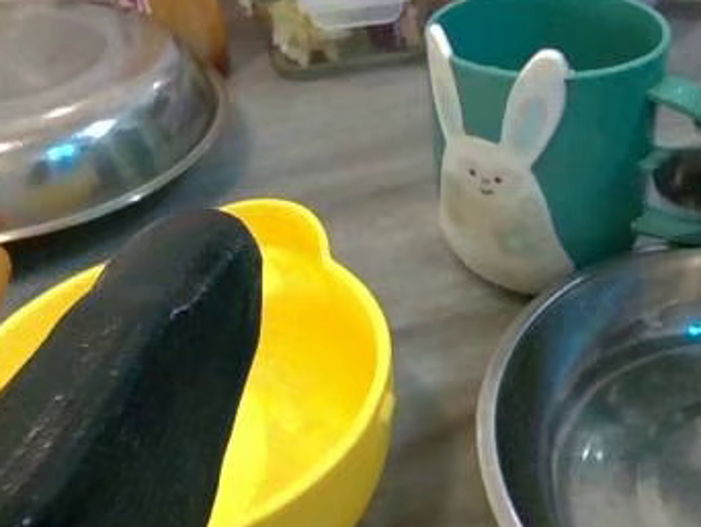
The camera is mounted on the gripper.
Operator: From the camera, how far is the spot at pixel (287, 29) in millimetres?
Robot: 447
Operator: Which object lies further away from the lens, the spot at pixel (269, 130) or the spot at pixel (560, 7)?
Robot: spot at pixel (269, 130)
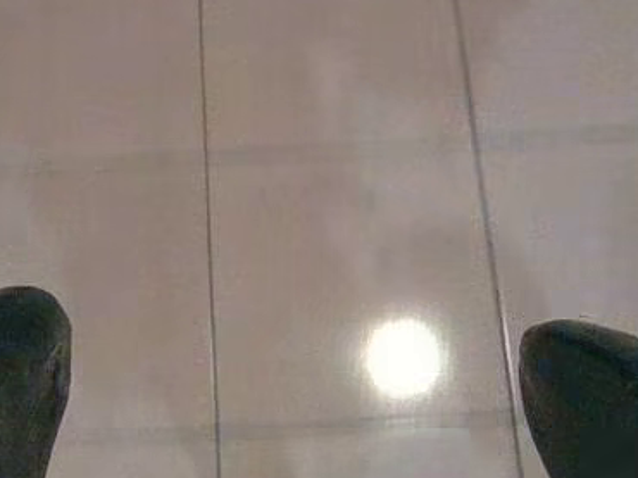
Operator: From the camera, how far is the spot at pixel (387, 180) in millimetres?
Robot: 747
Operator: Which object lies further away from the lens, the spot at pixel (190, 12) or the spot at pixel (507, 323)?
Robot: spot at pixel (190, 12)
